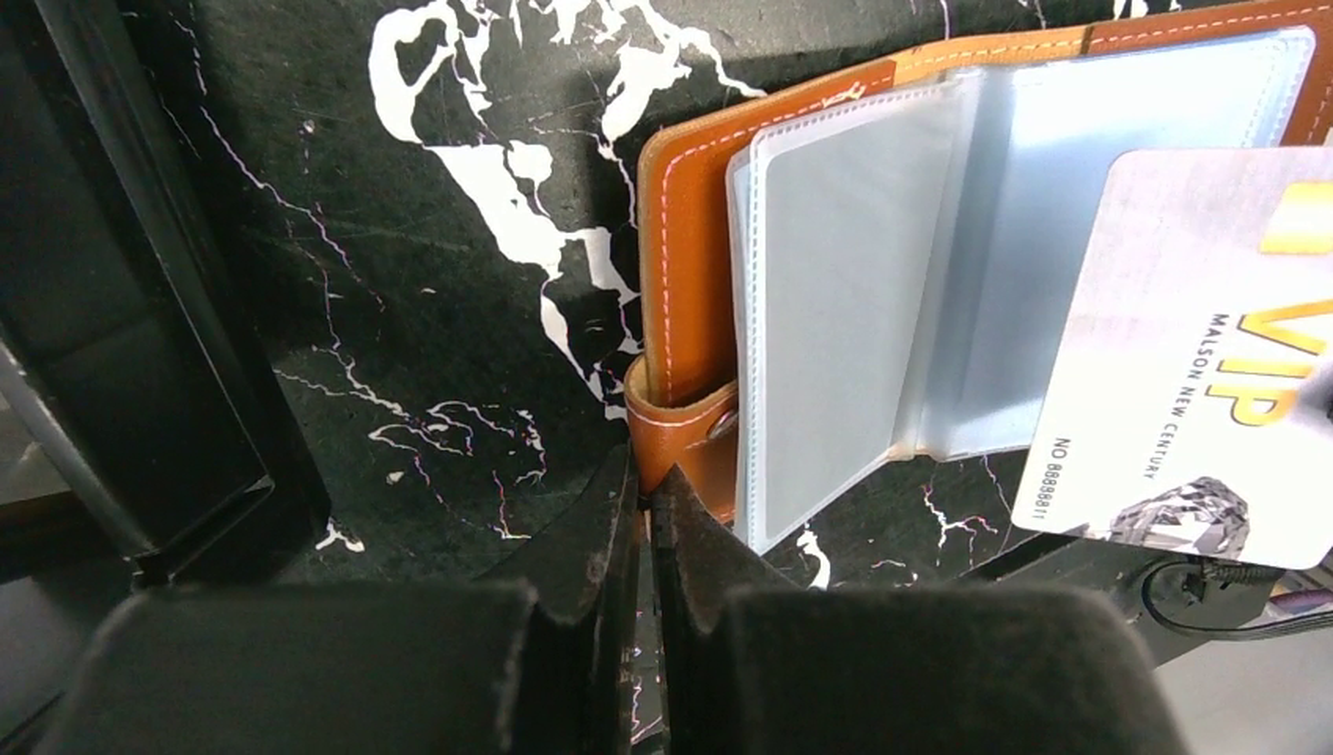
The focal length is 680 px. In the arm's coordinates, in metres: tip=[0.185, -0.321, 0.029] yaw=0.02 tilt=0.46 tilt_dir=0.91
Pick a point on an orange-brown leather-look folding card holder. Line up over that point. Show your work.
Orange-brown leather-look folding card holder: at (683, 392)
Going straight down, the gripper lands at: (627, 432)
Error right in the image ~ 0.003 m
Error up in the image ~ 0.026 m
Image right, in the arm's axes = (cos(yaw), sin(yaw)) = (cos(0.02), sin(0.02)) = (1.000, 0.020)
Image up, in the arm's axes = (-sin(yaw), cos(yaw)) = (-0.020, 1.000)
Move = error right * image right + error up * image up = 0.003 * (1.000, 0.020) + 0.026 * (-0.020, 1.000) = (0.002, 0.026) m
Target = tip + move = (0.185, -0.321) + (0.002, 0.026) = (0.187, -0.295) m
Distance to move = sqrt(0.002**2 + 0.026**2) = 0.026 m
Lined up before moving (within 0.02 m)? 0.026 >= 0.02, so no
